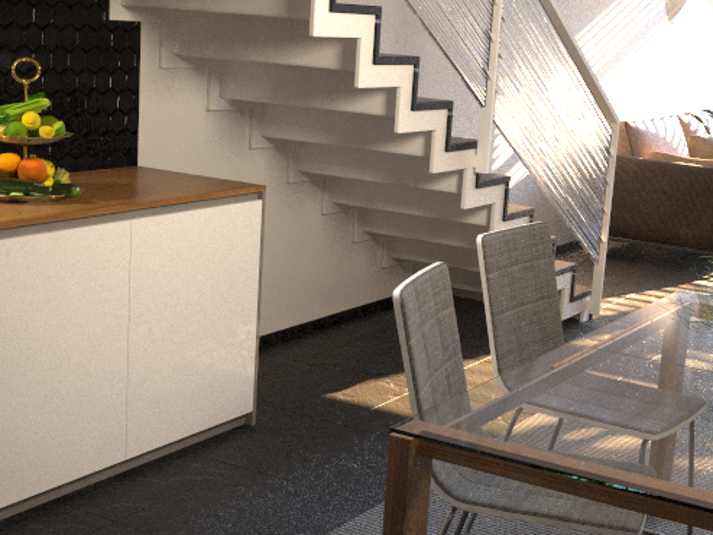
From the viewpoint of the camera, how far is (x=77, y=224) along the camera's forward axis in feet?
12.5

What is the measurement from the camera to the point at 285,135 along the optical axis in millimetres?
5393

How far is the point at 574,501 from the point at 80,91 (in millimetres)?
2472

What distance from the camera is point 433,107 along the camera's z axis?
4880 millimetres

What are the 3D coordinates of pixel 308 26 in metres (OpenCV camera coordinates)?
(-0.17, -0.85, 4.56)

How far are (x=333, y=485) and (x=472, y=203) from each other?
1612mm

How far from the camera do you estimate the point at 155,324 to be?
4141 millimetres

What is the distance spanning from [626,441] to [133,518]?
179 centimetres

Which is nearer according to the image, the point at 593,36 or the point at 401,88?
the point at 401,88

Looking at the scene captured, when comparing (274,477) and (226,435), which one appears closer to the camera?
(274,477)

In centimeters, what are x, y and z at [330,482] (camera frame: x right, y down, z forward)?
(-8, 70, 418)

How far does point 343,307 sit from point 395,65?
1940 mm

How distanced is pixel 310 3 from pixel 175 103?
3.43 ft

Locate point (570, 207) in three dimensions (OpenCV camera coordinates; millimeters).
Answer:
(1024, -286, 6103)

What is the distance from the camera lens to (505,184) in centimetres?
556

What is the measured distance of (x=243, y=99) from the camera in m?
5.12

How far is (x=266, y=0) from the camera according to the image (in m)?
4.29

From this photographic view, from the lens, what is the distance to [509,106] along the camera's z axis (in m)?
5.35

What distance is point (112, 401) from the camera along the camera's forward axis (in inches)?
158

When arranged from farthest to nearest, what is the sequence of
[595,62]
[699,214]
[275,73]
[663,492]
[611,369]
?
[595,62] > [699,214] > [275,73] > [611,369] > [663,492]

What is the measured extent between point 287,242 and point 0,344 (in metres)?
2.34

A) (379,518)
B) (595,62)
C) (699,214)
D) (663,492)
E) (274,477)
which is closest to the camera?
(663,492)
